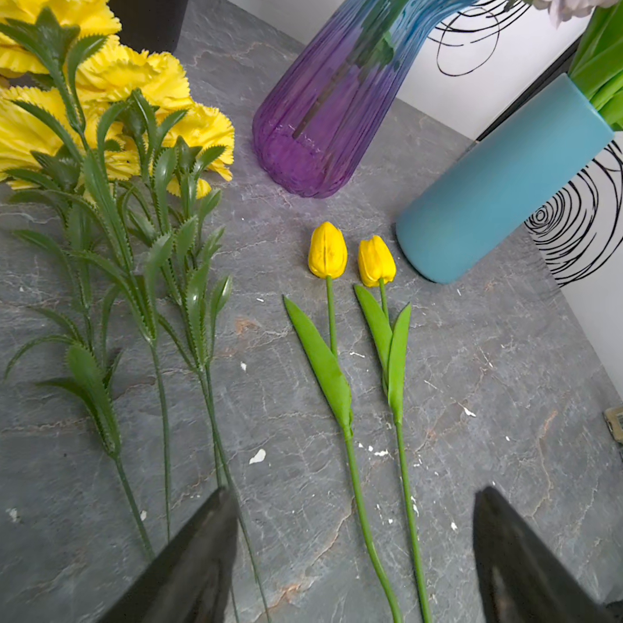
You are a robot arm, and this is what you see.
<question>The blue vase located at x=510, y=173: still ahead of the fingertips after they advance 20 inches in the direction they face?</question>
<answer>No</answer>
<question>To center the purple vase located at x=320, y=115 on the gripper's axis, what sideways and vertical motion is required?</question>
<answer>Left 1.2 inches, up 2.1 inches</answer>
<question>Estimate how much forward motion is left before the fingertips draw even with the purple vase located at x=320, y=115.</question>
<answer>~11.5 inches</answer>
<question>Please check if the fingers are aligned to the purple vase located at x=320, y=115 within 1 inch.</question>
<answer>No</answer>
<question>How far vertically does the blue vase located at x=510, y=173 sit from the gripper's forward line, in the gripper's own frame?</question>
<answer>Up 0.2 inches</answer>
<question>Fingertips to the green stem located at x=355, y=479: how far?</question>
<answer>~7.1 inches</answer>
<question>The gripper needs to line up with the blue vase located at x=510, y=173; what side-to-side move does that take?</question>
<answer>Right 5.6 inches</answer>
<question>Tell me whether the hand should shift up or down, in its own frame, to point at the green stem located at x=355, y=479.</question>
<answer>Down</answer>
